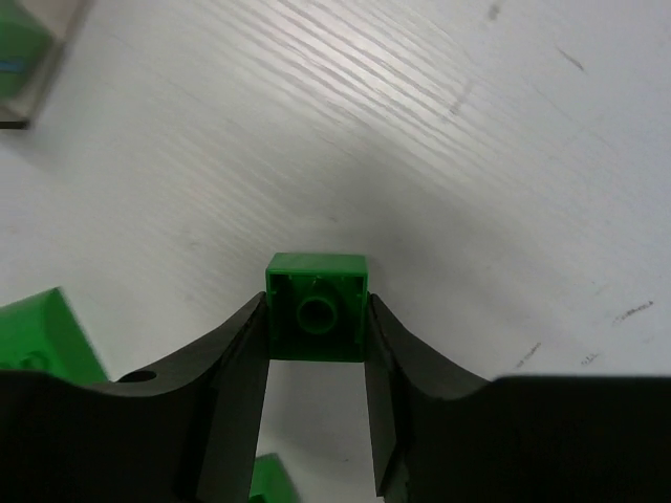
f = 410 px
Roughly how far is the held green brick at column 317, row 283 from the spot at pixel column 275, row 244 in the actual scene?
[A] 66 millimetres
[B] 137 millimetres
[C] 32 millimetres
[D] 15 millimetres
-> [C] 32 millimetres
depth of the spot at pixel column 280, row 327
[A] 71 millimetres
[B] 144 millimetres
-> [B] 144 millimetres
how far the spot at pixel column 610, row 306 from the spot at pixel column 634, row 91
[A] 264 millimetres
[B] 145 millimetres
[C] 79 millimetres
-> [C] 79 millimetres
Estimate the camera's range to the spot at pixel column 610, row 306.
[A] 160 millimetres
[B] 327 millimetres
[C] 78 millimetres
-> [A] 160 millimetres
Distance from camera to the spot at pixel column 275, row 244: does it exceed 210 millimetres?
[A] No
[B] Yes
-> [A] No
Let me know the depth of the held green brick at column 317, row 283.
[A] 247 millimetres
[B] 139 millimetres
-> [B] 139 millimetres
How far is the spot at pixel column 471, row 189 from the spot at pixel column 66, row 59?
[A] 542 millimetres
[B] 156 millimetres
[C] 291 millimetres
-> [B] 156 millimetres
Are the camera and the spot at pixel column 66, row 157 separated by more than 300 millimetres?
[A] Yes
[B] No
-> [B] No
